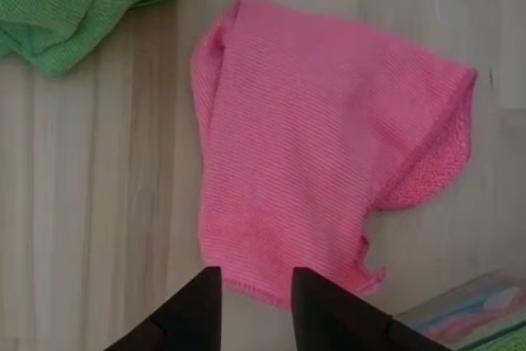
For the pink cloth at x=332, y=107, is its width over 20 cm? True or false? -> False
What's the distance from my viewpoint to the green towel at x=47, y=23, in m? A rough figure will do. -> About 0.23 m
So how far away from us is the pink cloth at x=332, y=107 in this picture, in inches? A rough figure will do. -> About 9 in
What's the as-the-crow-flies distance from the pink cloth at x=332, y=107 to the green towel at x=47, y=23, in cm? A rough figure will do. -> About 16 cm
